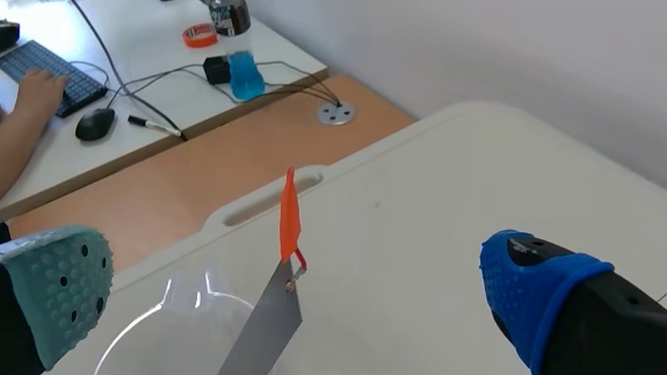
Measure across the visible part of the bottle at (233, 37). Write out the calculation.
Actual size ≈ 5.8 cm
Edge pixels: (219, 41), (248, 34)
Size in the image = √((248 - 219)² + (41 - 34)²) = 30 px
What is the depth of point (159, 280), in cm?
36.6
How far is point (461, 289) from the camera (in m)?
0.344
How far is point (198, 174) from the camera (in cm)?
80.5
